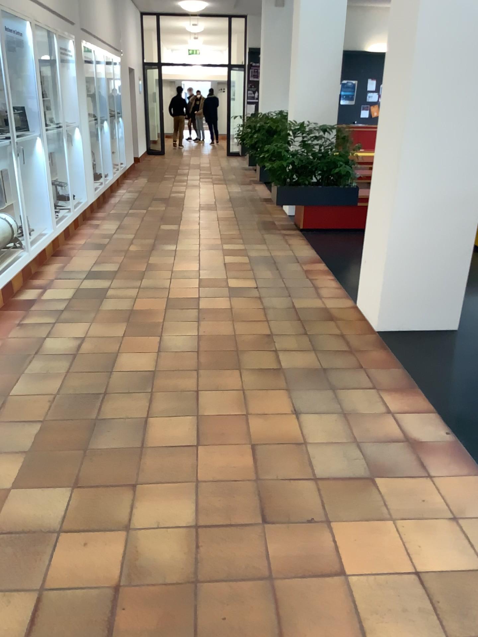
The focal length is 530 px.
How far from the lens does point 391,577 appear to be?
178cm

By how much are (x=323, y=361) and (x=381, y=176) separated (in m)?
1.29

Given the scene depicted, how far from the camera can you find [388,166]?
338 centimetres

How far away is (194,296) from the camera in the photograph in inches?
167

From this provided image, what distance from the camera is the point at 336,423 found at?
2.65 m

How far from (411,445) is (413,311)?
1.44m

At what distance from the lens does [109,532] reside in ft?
6.36

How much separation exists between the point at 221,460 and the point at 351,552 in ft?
2.30

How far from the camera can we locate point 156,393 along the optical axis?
2.88 meters

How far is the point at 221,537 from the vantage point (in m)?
1.93

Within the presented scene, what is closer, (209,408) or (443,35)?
(209,408)

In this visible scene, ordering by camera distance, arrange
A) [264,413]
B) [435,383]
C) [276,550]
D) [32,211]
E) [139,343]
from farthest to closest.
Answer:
1. [32,211]
2. [139,343]
3. [435,383]
4. [264,413]
5. [276,550]

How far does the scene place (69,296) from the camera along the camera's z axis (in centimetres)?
423

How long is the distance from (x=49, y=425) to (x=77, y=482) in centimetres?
49

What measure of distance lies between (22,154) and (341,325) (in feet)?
10.0

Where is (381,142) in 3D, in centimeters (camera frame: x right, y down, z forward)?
(93, -110, 342)

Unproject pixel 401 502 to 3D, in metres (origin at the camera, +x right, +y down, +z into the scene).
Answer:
(0.66, 0.77, 2.12)

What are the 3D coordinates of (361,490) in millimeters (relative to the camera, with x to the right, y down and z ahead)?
(510, 742, 2186)

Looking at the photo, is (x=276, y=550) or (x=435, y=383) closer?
(x=276, y=550)

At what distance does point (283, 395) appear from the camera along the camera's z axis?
9.47 feet

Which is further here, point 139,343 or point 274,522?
point 139,343

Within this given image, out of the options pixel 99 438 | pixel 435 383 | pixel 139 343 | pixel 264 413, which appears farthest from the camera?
pixel 139 343

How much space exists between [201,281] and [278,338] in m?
1.23
